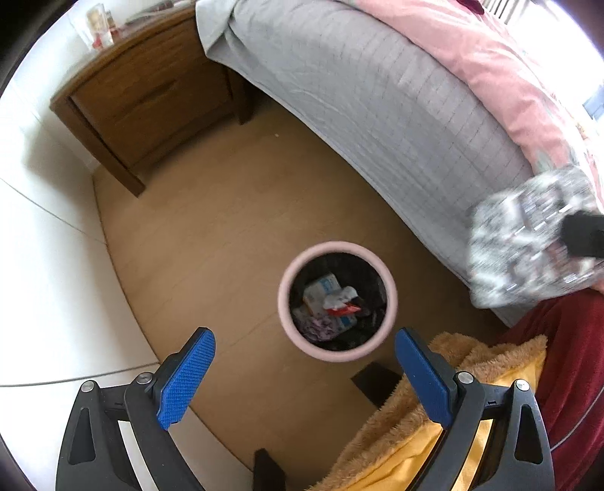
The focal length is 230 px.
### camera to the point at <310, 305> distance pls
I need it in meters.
0.451 m

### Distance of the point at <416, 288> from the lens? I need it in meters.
0.580 m

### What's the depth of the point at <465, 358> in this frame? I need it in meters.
0.171 m

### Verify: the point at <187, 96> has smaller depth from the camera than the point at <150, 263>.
yes

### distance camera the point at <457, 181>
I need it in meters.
0.236 m

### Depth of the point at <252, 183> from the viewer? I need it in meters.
0.630 m

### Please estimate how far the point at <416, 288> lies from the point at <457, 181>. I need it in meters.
0.402 m

